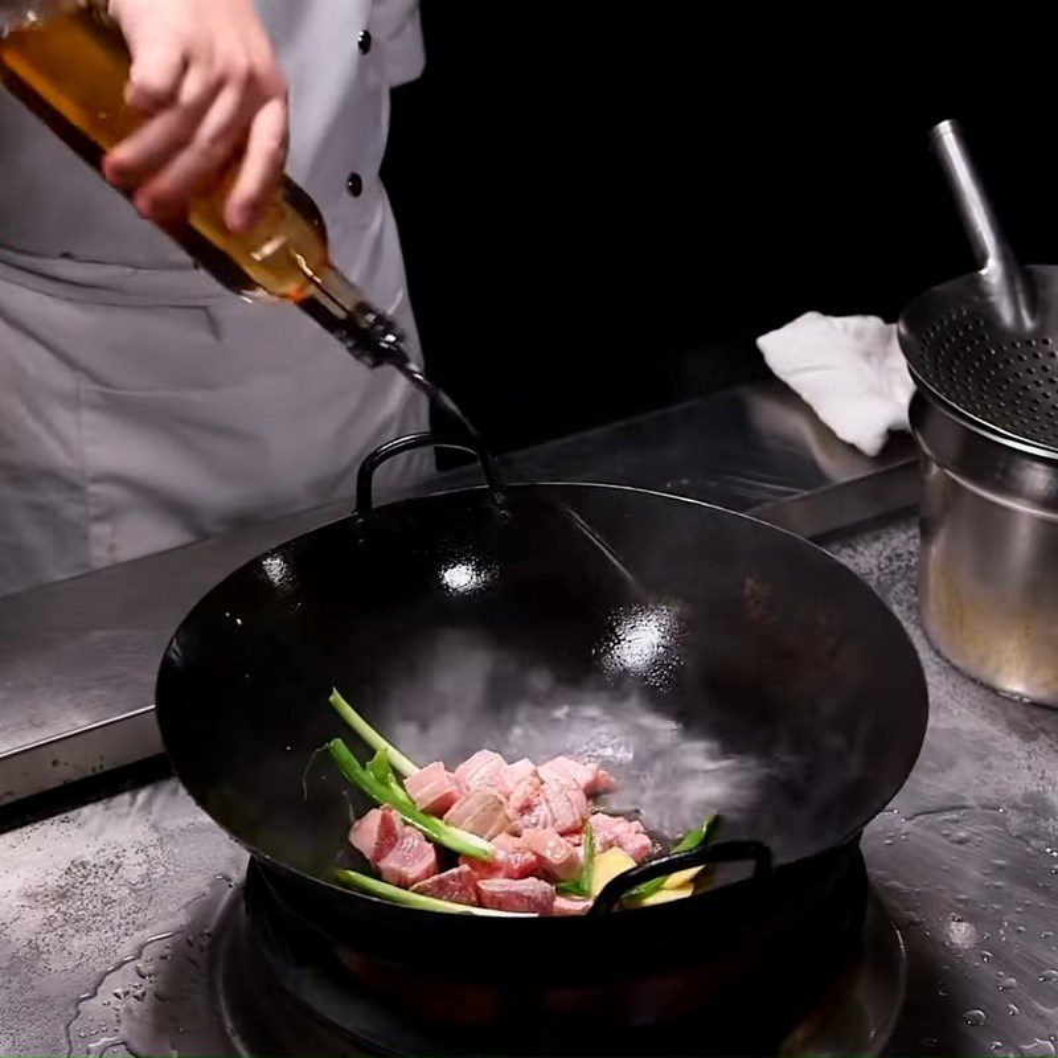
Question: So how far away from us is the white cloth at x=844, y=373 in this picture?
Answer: Its depth is about 1.67 meters.

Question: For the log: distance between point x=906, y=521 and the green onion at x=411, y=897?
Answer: That's roughly 0.59 meters.

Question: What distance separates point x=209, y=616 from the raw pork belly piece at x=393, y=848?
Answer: 0.16 meters or so.

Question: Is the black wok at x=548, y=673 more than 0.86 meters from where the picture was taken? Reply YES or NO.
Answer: YES.

